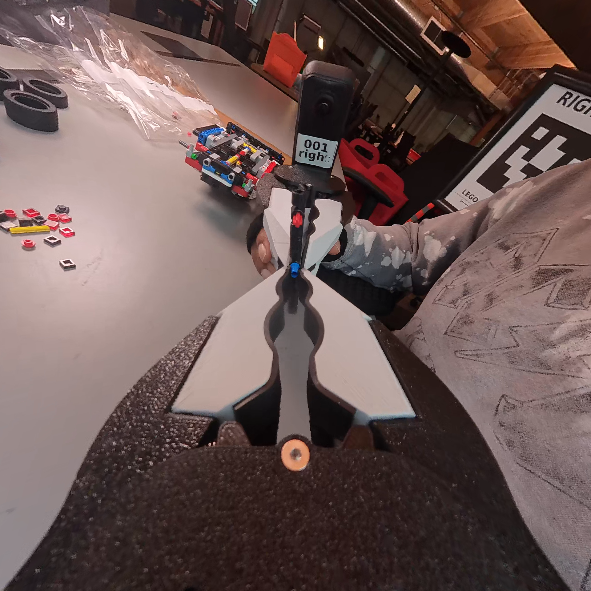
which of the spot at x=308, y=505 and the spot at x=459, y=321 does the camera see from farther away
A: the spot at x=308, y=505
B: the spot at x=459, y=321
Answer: B: the spot at x=459, y=321
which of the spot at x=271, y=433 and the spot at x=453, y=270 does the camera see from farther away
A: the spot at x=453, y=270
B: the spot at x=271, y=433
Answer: A: the spot at x=453, y=270
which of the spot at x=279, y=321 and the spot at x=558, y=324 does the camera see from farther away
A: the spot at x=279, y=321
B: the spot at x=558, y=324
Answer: B: the spot at x=558, y=324
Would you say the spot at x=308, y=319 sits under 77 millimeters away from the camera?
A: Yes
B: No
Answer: B: No
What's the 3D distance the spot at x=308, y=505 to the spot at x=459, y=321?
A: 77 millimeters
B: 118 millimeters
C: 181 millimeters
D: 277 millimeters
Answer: D: 277 millimeters
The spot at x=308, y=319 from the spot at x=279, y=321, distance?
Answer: 12 millimeters
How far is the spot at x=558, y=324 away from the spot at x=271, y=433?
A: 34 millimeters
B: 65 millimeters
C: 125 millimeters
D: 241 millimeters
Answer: D: 241 millimeters
